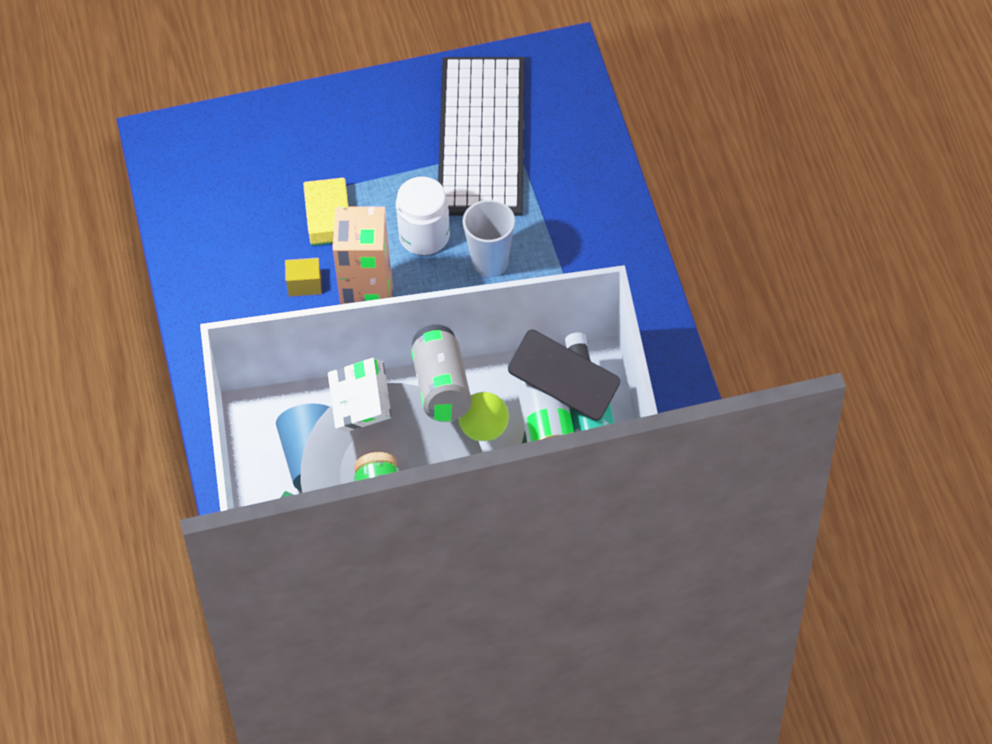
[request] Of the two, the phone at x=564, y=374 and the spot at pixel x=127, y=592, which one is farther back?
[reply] The spot at pixel x=127, y=592.
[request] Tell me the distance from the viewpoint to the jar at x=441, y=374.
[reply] Around 3.33 m.
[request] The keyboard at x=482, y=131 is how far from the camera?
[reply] Around 3.79 m.
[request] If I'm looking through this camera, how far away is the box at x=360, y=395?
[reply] Around 3.37 m.
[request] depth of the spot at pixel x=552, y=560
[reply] Around 3.06 m.
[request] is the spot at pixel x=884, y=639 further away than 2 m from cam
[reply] Yes.
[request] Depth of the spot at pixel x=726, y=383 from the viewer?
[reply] Around 4.42 m.
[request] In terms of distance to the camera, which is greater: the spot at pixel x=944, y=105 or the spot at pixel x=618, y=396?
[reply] The spot at pixel x=944, y=105.
